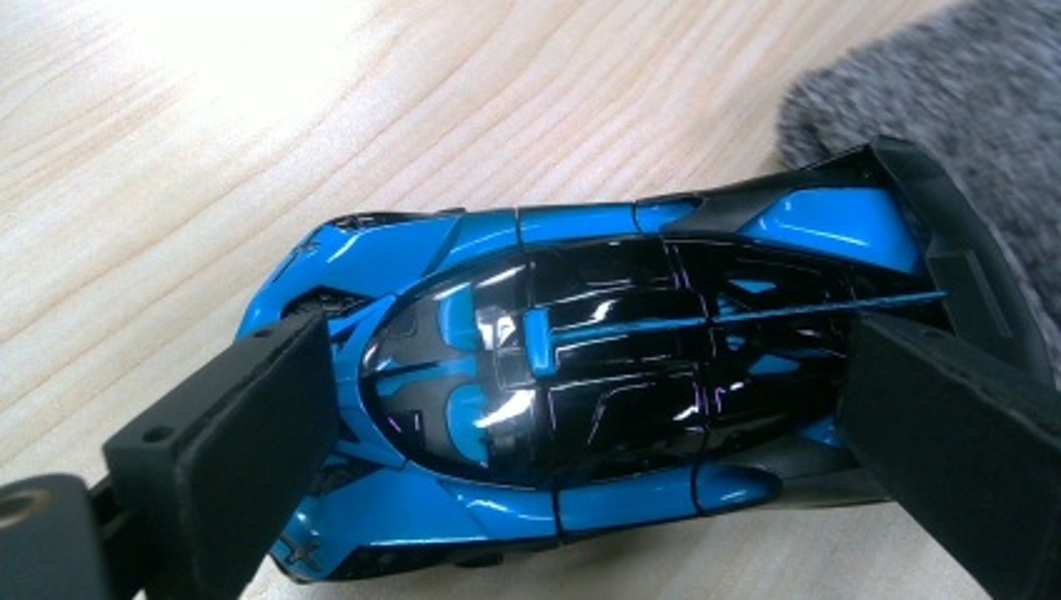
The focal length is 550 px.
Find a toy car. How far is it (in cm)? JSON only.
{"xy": [591, 348], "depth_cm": 8.6}
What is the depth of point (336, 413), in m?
0.086
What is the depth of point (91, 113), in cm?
14.5
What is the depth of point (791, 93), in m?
0.152
